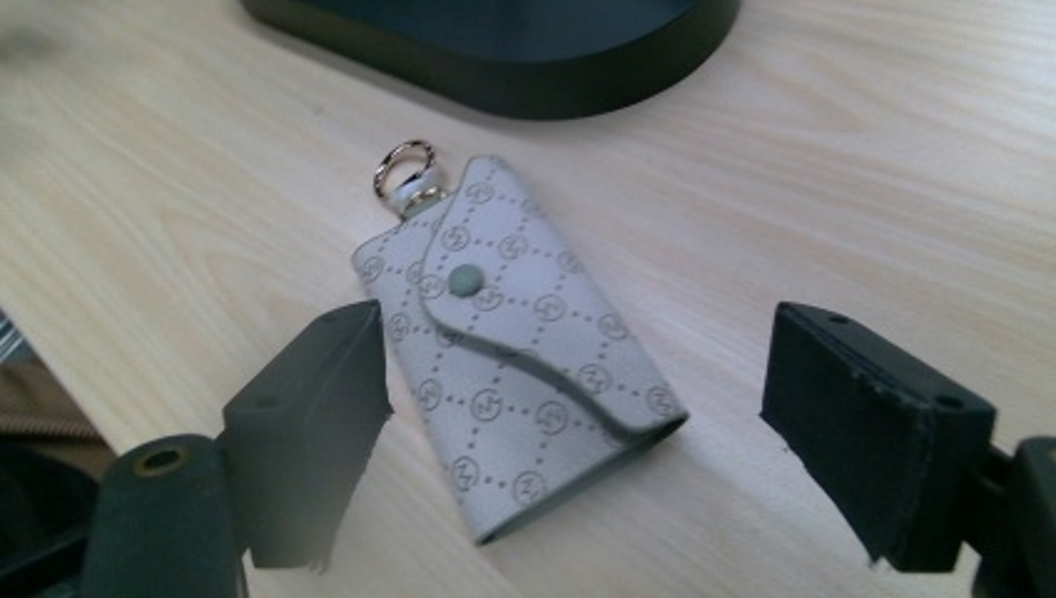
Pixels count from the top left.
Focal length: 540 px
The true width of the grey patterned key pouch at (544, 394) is 59 mm.
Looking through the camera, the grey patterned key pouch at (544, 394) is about 145 mm away.
